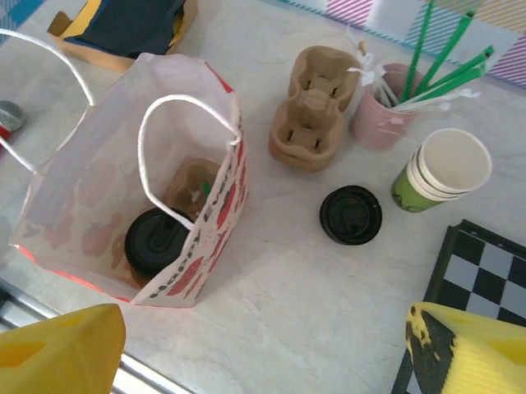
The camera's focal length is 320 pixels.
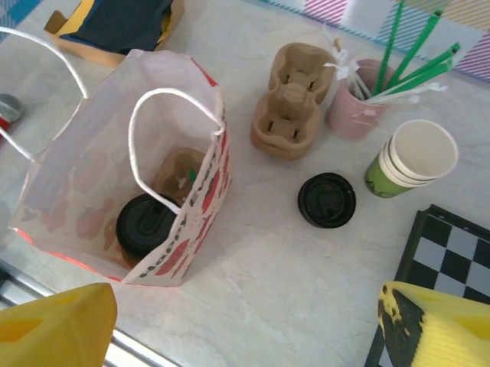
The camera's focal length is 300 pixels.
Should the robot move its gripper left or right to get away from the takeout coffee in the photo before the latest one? right
